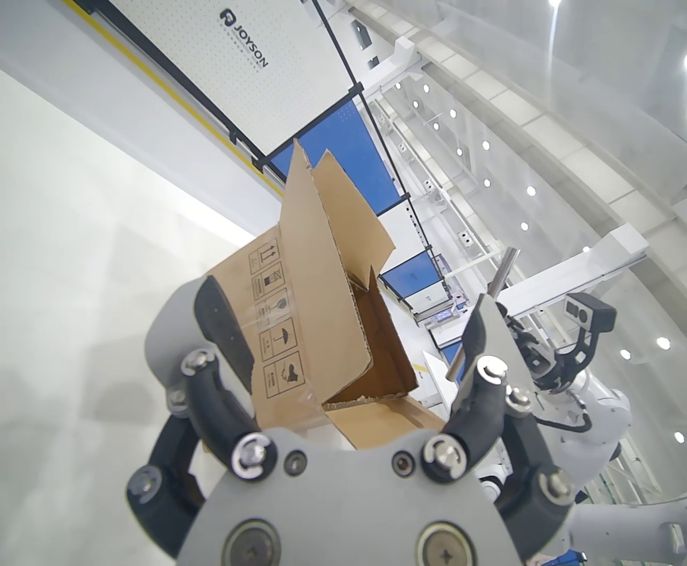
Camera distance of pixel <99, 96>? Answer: roughly 1.13 meters
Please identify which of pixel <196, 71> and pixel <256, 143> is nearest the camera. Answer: pixel <196, 71>
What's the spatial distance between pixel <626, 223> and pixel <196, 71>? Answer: roughly 5.92 meters
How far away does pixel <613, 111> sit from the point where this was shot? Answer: roughly 3.45 meters
